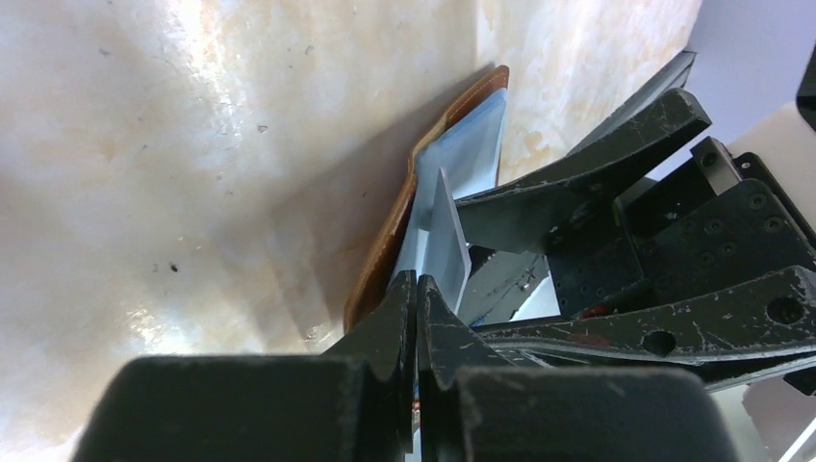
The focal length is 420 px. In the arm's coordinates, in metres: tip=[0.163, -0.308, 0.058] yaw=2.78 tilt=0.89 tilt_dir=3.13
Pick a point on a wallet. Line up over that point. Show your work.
Wallet: at (389, 244)
Spot straight below the gripper: (331, 236)
Error right in the picture ≈ 0.017 m
Error up in the picture ≈ -0.005 m
Picture right, in the arm's axes = (cos(yaw), sin(yaw)) = (cos(2.78), sin(2.78)) = (-0.935, 0.354)
Picture up, in the arm's axes = (-sin(yaw), cos(yaw)) = (-0.354, -0.935)
Move = error right × picture right + error up × picture up = 0.017 × (-0.935, 0.354) + (-0.005) × (-0.354, -0.935) = (-0.014, 0.011) m
Target = tip + move = (0.163, -0.308) + (-0.014, 0.011) = (0.149, -0.297) m
Length of the move = √((-0.014)² + 0.011²) = 0.018 m
Lined up before the move (within 0.02 m)? 0.018 < 0.02, so yes
